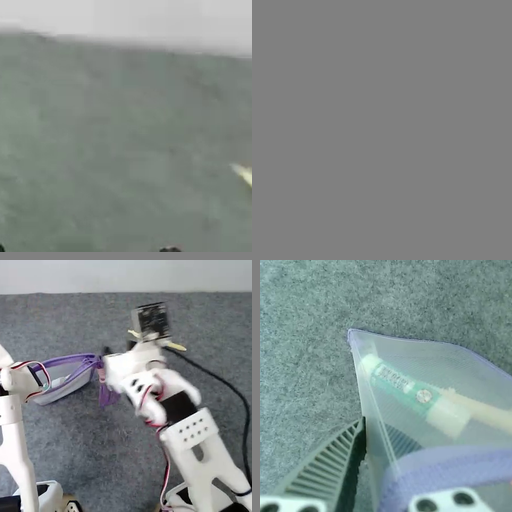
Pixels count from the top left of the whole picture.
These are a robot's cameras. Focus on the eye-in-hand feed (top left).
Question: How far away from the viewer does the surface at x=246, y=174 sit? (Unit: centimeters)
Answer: 35.5

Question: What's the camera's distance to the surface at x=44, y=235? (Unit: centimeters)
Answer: 33.3

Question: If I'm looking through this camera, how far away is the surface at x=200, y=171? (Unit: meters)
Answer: 0.358

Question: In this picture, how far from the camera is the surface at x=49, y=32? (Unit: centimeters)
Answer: 47.7

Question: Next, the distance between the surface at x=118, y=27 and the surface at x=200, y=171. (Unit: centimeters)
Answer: 17.4

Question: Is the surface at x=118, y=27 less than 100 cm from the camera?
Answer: yes

